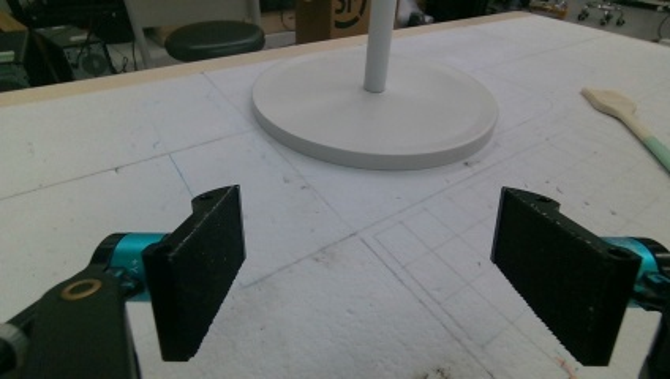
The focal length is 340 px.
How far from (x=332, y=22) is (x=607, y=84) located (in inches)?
55.25

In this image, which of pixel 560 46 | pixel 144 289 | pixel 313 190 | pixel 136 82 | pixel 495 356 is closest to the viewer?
pixel 144 289

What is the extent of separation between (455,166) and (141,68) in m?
2.035

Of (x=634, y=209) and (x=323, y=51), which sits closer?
(x=634, y=209)

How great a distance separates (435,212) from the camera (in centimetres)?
20.1

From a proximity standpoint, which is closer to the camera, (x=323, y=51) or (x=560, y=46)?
(x=323, y=51)

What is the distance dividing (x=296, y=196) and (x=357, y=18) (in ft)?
5.519

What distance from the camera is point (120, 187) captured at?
20.4 centimetres

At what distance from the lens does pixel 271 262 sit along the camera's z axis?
16.6 cm

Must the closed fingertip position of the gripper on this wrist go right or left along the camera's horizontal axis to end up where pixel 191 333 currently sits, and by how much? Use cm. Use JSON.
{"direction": "left", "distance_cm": 4.0}

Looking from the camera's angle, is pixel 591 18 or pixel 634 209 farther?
pixel 591 18

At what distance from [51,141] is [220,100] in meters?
0.124

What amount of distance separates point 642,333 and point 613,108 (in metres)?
0.251

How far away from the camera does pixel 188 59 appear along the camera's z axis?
1019mm

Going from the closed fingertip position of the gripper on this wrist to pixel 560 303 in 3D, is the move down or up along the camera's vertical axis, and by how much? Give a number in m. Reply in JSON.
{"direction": "down", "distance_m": 0.018}

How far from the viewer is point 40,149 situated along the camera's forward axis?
0.757 ft

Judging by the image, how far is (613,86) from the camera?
381mm

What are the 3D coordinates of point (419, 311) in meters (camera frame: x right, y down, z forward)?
(0.037, 0.053, 0.149)

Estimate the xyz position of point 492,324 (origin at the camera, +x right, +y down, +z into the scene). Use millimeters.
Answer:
(67, 58, 146)

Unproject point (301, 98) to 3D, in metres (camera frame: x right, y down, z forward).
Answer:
(-0.028, -0.075, 0.284)

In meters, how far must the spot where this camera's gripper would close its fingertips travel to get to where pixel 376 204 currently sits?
0.091

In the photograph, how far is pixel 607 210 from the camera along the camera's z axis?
0.688 feet

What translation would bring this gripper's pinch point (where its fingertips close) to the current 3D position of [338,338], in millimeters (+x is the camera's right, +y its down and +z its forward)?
(-8, 53, 24)

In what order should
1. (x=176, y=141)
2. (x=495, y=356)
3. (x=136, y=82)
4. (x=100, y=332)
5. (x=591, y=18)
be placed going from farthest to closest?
(x=591, y=18) > (x=136, y=82) > (x=176, y=141) > (x=495, y=356) > (x=100, y=332)

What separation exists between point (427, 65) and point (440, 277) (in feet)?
0.869

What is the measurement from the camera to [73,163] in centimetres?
22.0

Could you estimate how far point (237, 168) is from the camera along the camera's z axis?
0.735ft
